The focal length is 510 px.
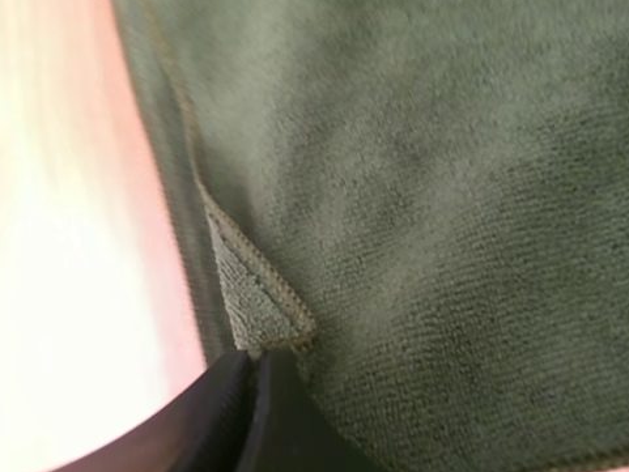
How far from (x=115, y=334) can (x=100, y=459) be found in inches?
6.09

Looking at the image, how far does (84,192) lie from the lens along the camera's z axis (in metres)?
0.23

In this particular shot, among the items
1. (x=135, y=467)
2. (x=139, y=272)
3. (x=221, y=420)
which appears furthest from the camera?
(x=139, y=272)

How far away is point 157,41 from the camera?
0.766 feet

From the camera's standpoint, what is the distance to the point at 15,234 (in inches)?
9.61

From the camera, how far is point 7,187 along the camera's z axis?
0.813ft

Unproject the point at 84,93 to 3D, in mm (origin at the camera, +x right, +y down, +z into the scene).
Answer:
(-107, -67, 236)

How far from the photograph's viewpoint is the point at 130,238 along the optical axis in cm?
22.3

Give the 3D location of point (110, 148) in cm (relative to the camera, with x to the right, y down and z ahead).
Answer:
(-9.2, -4.0, 22.9)

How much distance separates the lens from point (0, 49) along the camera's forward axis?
0.839 ft

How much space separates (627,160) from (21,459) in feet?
0.93

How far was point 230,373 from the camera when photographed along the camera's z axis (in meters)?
0.12

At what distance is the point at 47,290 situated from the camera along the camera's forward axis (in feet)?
0.77

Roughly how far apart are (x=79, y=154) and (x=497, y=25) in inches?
7.41

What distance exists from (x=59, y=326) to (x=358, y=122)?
16.3 centimetres

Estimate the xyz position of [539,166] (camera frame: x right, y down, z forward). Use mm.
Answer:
(76, -23, 172)

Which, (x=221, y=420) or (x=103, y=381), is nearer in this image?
(x=221, y=420)

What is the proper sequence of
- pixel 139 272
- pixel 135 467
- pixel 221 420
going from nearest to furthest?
pixel 135 467, pixel 221 420, pixel 139 272

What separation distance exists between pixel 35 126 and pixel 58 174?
2.9cm

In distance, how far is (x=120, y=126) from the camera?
22.8 centimetres

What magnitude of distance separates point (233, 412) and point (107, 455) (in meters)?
0.03

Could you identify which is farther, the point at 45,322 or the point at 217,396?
the point at 45,322

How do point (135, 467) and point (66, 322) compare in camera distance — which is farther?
point (66, 322)
